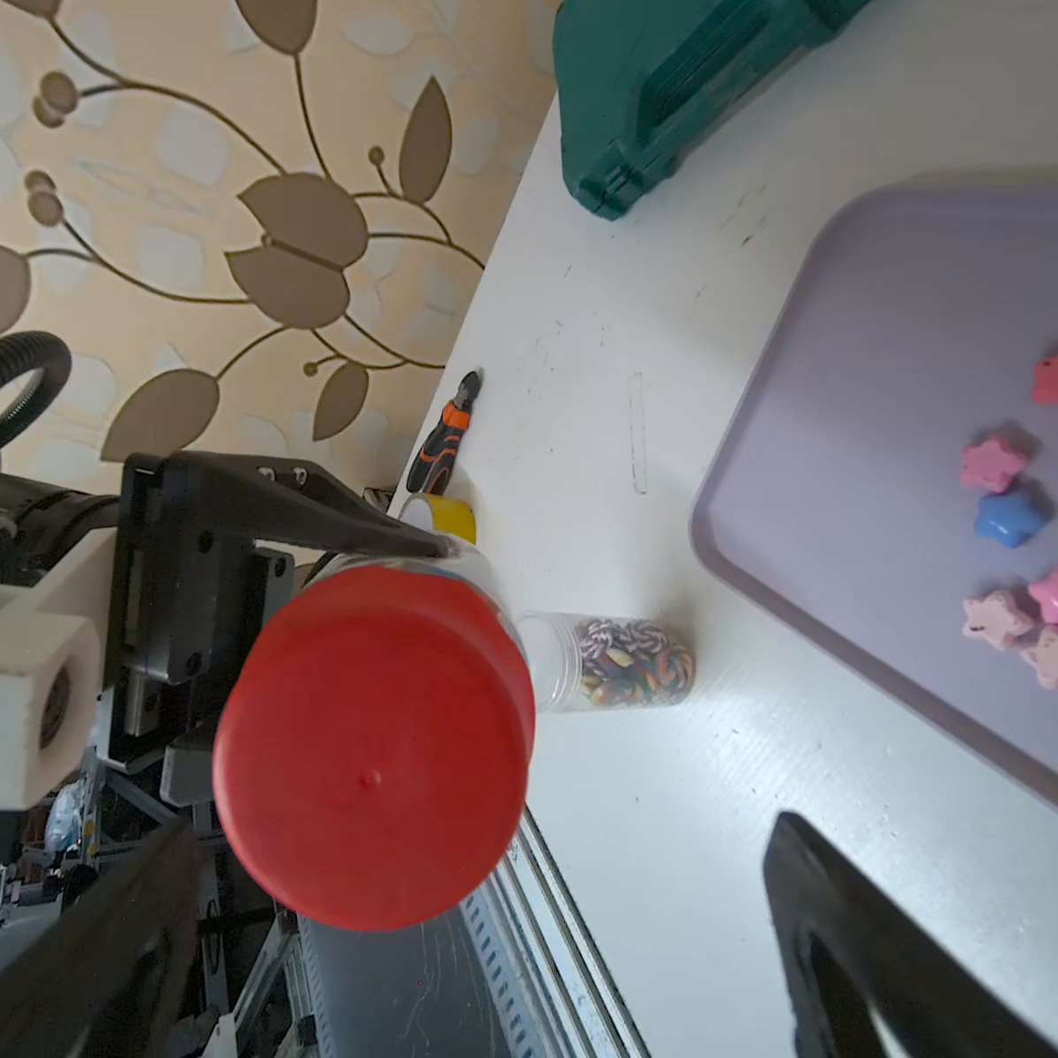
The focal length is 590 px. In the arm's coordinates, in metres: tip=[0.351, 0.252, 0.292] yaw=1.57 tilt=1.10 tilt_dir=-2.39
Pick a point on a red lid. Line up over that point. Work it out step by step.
Red lid: at (378, 714)
Where the gripper would land: (988, 745)
Gap right in the image: about -0.024 m
Gap up in the image: about 0.019 m
Image right, in the arm's axes = (cos(yaw), sin(yaw)) = (cos(1.57), sin(1.57)) = (0.001, 1.000)
Image up, in the arm's axes = (-sin(yaw), cos(yaw)) = (-1.000, 0.001)
Move = gap right * image right + gap up * image up = -0.024 * (0.001, 1.000) + 0.019 * (-1.000, 0.001) = (-0.019, -0.024) m
Target = tip + move = (0.351, 0.252) + (-0.019, -0.024) = (0.332, 0.228) m
Length of the move = sqrt((-0.019)^2 + (-0.024)^2) = 0.031 m
Lined up before moving (within 0.02 m)? 0.031 >= 0.02, so no
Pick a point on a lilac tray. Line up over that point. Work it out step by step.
Lilac tray: at (949, 284)
Where the gripper would land: (988, 745)
Gap right in the image: about 0.018 m, after correcting for the viewing angle (in raw pixels, the point is left of the landing spot)
Gap up in the image: about 0.200 m
Image right, in the arm's axes = (cos(yaw), sin(yaw)) = (cos(1.57), sin(1.57)) = (0.001, 1.000)
Image up, in the arm's axes = (-sin(yaw), cos(yaw)) = (-1.000, 0.001)
Move = gap right * image right + gap up * image up = 0.018 * (0.001, 1.000) + 0.200 * (-1.000, 0.001) = (-0.200, 0.018) m
Target = tip + move = (0.351, 0.252) + (-0.200, 0.018) = (0.151, 0.270) m
Length of the move = sqrt((-0.200)^2 + 0.018^2) = 0.201 m
Lined up before moving (within 0.02 m)? 0.201 >= 0.02, so no
